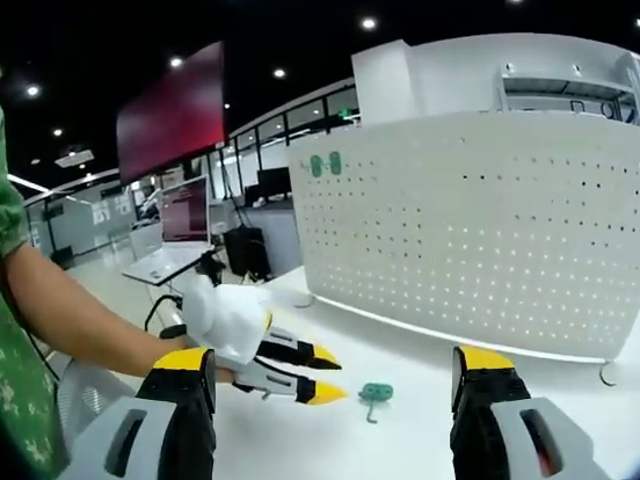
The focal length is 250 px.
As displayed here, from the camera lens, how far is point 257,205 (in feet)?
9.468

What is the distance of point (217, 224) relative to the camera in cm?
480.4

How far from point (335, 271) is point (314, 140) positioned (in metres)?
0.276

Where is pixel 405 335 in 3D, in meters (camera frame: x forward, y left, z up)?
(0.410, -0.156, -0.178)

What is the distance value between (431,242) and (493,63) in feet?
9.075

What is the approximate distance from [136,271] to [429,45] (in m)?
3.300

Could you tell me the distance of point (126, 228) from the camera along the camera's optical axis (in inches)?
162.13

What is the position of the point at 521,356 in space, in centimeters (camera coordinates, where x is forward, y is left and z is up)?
(26.6, -32.7, -19.5)

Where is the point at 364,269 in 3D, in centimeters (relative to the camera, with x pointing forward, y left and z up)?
(46.4, -8.6, -5.7)

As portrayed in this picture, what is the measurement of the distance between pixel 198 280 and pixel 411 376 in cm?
32.3

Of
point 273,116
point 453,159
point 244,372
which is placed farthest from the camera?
point 273,116

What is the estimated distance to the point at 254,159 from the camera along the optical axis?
4.907 m

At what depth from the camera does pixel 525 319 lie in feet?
0.857

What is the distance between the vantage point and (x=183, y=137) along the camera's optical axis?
2.045 feet

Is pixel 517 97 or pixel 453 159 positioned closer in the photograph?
pixel 453 159

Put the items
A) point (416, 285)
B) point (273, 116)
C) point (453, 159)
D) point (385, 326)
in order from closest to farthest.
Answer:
point (453, 159) < point (416, 285) < point (385, 326) < point (273, 116)

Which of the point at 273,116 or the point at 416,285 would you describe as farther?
the point at 273,116

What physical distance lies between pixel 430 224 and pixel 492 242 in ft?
0.329

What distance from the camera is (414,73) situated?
7.064 ft

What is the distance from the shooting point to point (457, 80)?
1939 millimetres

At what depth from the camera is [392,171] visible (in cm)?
36.3

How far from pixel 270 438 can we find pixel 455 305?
345 mm

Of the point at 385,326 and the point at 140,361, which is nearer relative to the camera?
the point at 140,361
